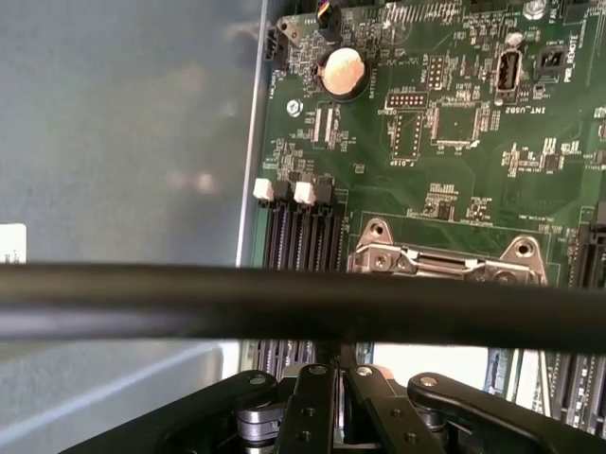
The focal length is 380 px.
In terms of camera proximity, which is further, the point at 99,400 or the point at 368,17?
the point at 368,17

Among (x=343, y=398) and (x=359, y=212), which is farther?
(x=359, y=212)

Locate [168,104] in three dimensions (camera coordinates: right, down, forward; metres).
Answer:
(-0.049, -0.046, 0.133)

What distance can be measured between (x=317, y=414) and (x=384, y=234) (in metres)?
0.088

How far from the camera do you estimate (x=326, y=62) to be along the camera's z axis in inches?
6.44

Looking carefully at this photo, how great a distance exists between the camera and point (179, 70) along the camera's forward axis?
0.135m

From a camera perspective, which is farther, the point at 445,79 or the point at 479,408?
the point at 445,79

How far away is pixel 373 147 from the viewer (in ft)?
0.529

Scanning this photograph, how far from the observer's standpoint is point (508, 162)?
13.9cm

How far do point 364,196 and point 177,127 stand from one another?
0.081 m

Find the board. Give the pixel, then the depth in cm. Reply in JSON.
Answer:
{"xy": [379, 202], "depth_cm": 16.1}

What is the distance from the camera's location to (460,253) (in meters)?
0.146

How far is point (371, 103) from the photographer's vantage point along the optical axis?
161 millimetres

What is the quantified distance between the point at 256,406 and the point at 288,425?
0.023m

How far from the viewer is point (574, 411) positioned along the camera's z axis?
131 mm

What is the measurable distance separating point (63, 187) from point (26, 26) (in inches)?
1.58

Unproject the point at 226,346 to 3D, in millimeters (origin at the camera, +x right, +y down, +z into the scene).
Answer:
(-39, 58, 189)

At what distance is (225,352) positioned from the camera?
18.9 centimetres
